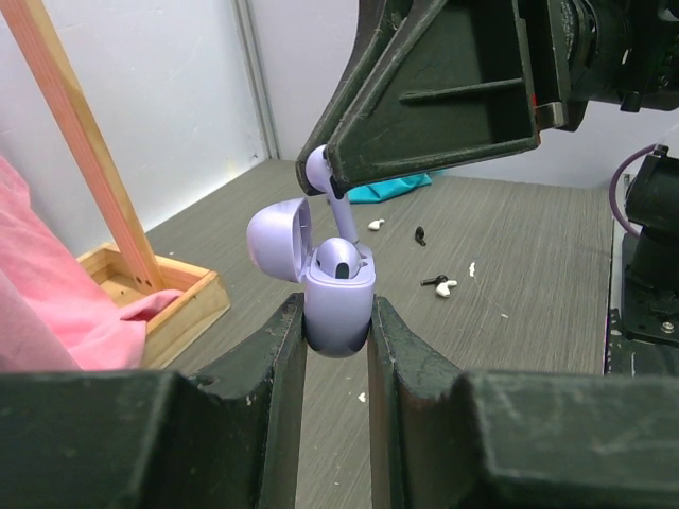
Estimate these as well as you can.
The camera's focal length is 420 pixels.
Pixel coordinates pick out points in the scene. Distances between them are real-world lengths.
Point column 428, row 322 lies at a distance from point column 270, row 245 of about 37.0 centimeters.
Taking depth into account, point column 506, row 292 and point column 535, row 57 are 37.1 centimeters apart.
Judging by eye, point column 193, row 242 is 68.0 centimeters from the camera.
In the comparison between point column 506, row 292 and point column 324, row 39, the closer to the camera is point column 506, row 292.
